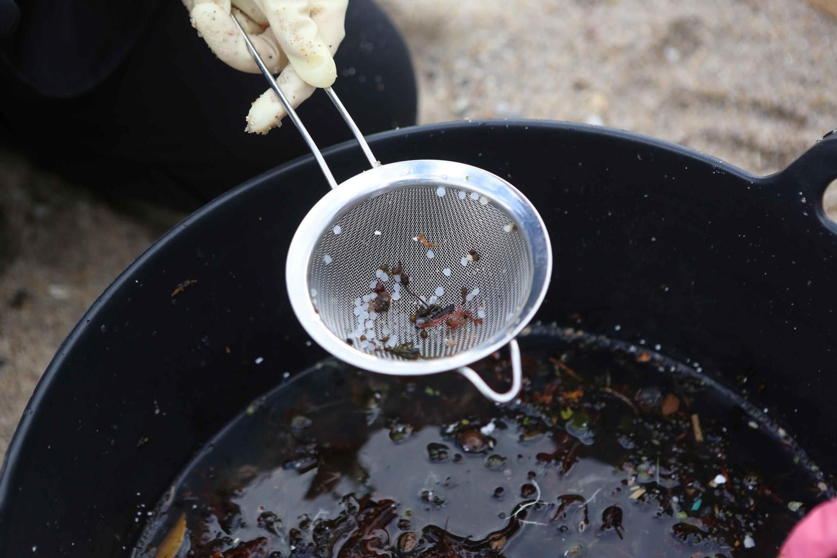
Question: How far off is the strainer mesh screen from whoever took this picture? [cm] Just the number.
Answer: 44.9

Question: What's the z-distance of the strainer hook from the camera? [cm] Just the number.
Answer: 44.0

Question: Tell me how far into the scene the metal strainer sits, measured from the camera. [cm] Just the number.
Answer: 44.8

